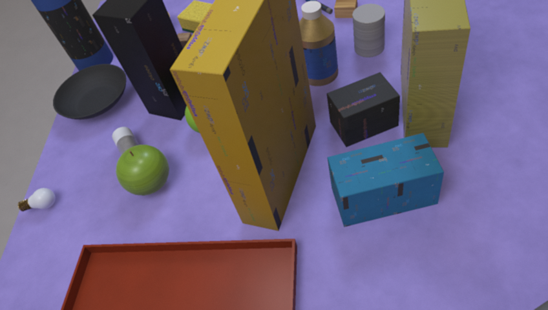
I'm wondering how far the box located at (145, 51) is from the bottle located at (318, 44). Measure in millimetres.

264 millimeters

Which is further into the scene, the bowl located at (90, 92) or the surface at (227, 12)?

the bowl located at (90, 92)

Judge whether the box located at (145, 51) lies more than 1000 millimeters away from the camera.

no

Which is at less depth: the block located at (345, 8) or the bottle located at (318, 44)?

the bottle

